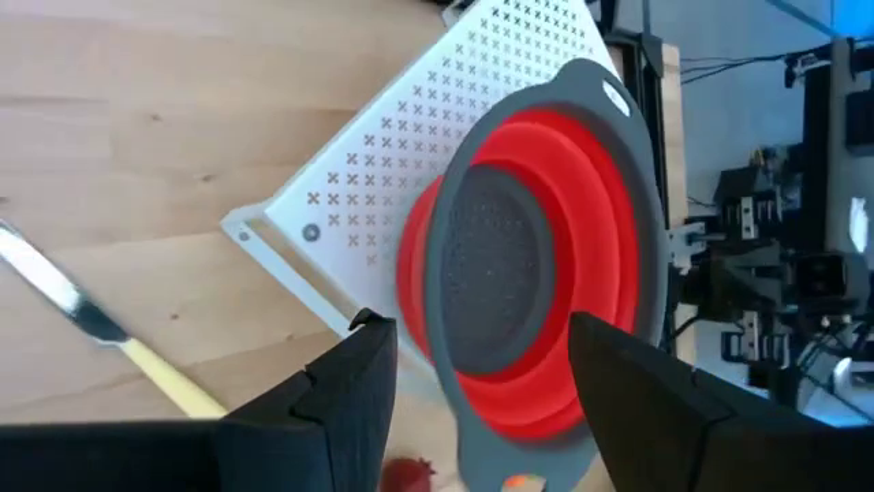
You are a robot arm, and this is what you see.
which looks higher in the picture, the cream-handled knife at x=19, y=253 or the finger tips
the cream-handled knife at x=19, y=253
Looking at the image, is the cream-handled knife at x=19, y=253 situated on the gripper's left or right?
left
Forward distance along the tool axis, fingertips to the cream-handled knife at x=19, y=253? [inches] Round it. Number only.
6
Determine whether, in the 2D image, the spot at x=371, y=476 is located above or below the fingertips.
below
